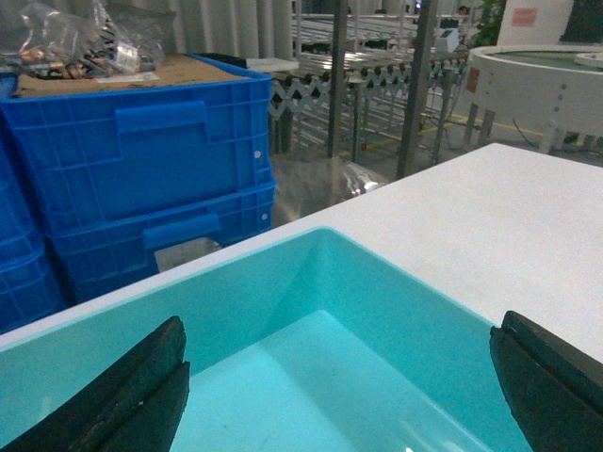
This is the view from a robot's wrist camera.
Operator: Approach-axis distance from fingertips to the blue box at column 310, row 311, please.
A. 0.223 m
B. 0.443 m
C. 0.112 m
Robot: A. 0.223 m
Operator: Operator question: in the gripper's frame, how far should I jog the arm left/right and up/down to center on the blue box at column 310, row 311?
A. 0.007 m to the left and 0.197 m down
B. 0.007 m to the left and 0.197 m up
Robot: A. 0.007 m to the left and 0.197 m down
